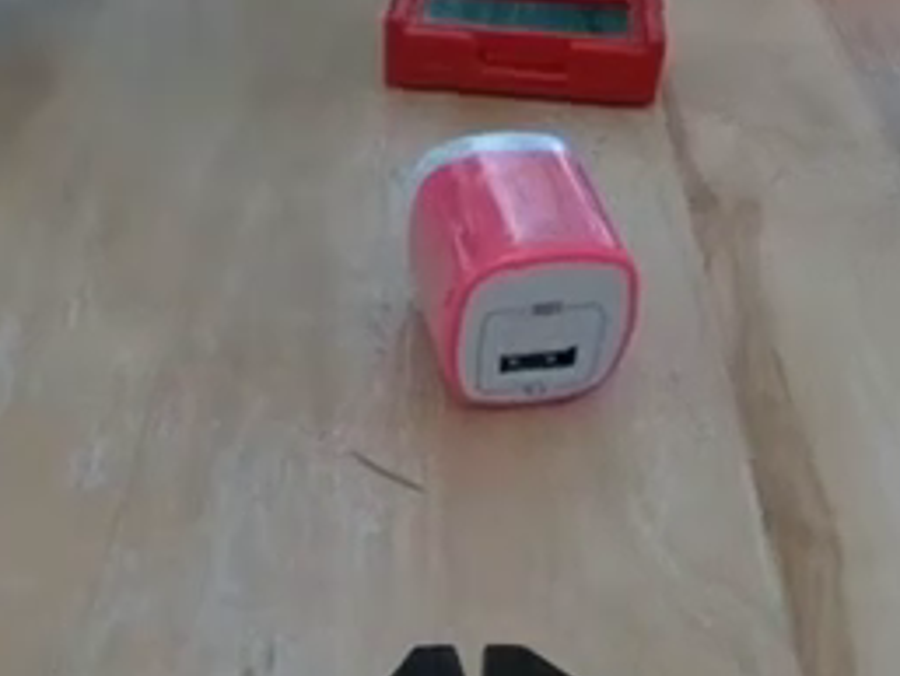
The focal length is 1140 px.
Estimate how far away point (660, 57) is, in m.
0.248
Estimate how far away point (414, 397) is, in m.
0.183
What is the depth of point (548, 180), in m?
0.176
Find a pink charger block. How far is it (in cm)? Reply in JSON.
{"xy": [530, 285], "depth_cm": 16.4}
